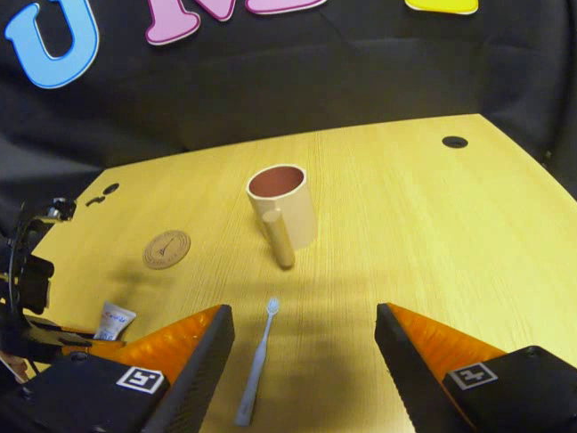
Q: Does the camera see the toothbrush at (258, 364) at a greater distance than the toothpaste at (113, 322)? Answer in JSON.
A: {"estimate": false}
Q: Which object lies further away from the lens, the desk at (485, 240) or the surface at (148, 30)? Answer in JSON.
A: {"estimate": "surface at (148, 30)"}
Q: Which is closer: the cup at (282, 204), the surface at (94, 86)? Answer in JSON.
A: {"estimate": "cup at (282, 204)"}
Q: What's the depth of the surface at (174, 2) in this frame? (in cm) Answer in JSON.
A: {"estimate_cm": 35.1}
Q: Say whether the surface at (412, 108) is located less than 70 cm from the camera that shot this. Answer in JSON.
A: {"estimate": true}
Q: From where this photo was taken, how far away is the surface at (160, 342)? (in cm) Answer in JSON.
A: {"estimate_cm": 10.8}
